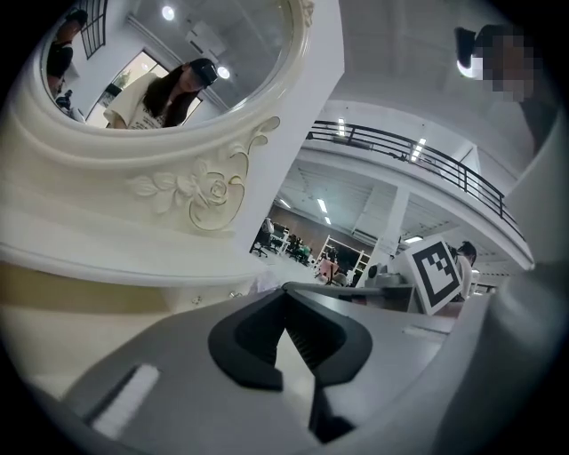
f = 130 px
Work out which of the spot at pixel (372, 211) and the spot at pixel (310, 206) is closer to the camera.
spot at pixel (372, 211)

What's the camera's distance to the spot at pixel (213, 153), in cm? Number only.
21

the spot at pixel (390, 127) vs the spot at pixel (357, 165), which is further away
spot at pixel (390, 127)

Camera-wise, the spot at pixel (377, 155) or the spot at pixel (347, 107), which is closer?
spot at pixel (377, 155)

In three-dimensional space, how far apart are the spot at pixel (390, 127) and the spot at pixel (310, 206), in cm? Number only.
351

